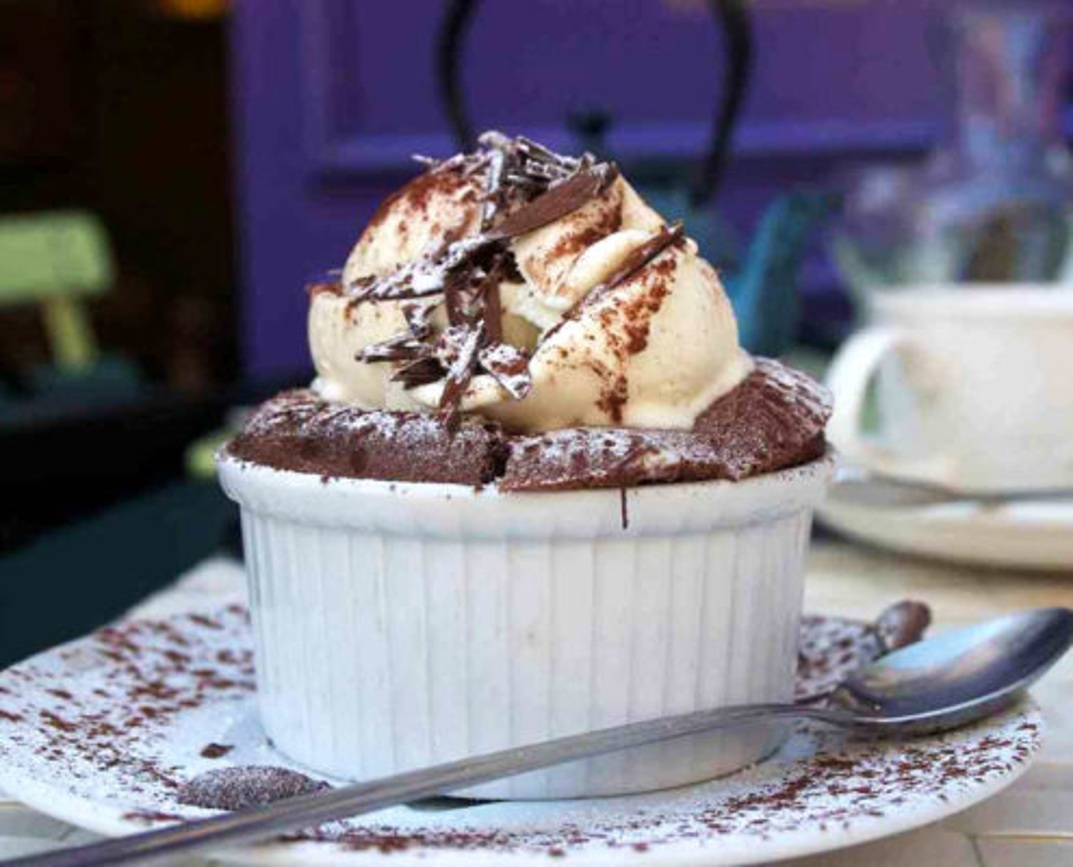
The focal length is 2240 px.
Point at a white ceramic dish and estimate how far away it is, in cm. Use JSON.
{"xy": [519, 620], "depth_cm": 33.4}
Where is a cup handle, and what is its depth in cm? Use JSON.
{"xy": [852, 406], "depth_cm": 46.0}
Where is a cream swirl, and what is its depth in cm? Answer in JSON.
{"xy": [553, 308], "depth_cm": 35.6}
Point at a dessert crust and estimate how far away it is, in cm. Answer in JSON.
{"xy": [545, 458], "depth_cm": 33.0}
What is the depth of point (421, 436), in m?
0.336
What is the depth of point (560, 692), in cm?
33.6
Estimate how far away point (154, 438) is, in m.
0.622
